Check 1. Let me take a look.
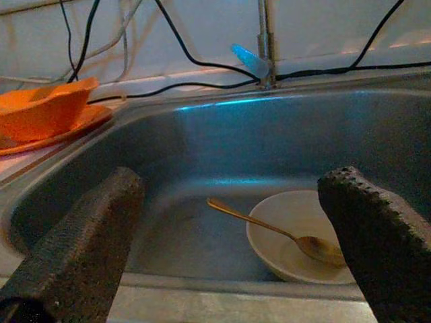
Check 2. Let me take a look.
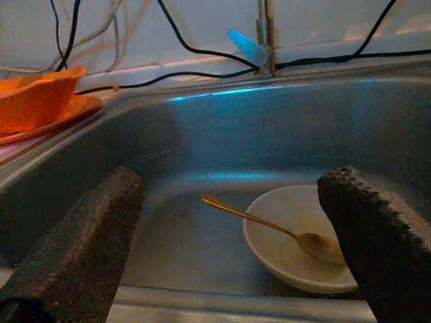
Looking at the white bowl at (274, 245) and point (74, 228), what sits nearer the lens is point (74, 228).
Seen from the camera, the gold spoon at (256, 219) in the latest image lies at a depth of 12.6 in.
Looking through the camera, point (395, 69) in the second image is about 14.4 in away.
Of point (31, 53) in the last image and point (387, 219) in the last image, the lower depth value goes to point (387, 219) in the last image.
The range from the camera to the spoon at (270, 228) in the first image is 13.5 in.
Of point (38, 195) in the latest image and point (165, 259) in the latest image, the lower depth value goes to point (38, 195) in the latest image.
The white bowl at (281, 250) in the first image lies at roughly 13.4 in from the camera.
